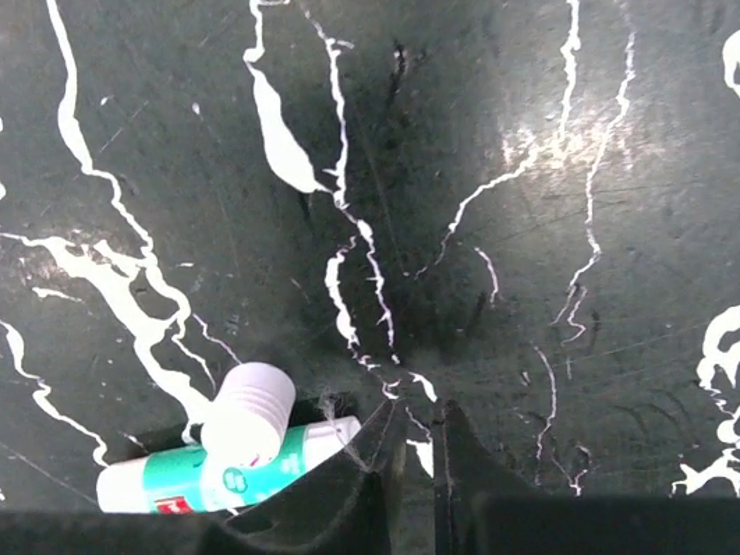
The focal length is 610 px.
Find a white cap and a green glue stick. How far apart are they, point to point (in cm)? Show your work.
White cap: at (244, 428), depth ≈ 15.1 cm
Green glue stick: at (179, 481), depth ≈ 16.6 cm
Offset across the image ≈ 2.9 cm
Depth offset = 16.6 − 15.1 = 1.5 cm
Total distance = √(offset across the image² + depth offset²) = √(2.9² + 1.5²) = 3.3 cm
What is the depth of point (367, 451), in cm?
10.6
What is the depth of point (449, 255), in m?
0.148
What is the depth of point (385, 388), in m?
0.170
